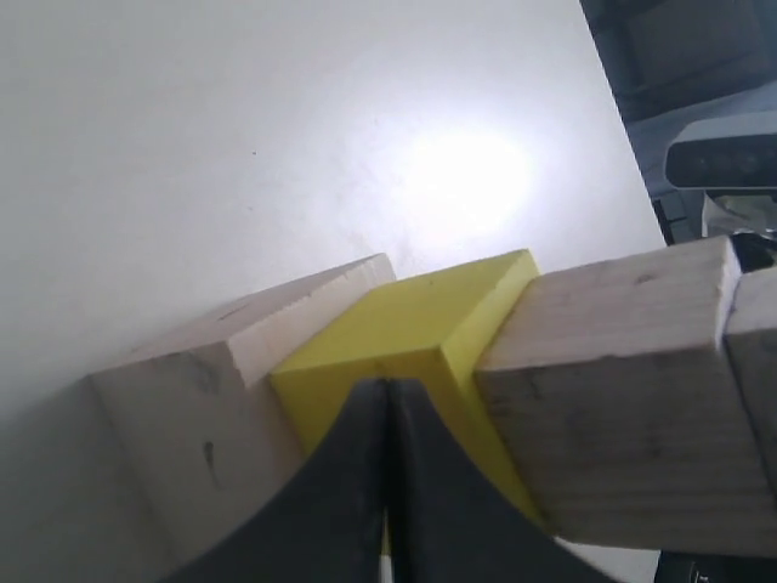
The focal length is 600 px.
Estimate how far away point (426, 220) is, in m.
0.40
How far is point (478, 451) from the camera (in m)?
0.13
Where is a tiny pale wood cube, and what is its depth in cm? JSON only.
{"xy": [605, 377], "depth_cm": 11.7}
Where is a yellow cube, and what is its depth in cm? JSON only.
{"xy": [425, 328], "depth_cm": 14.6}
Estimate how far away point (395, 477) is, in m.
0.10
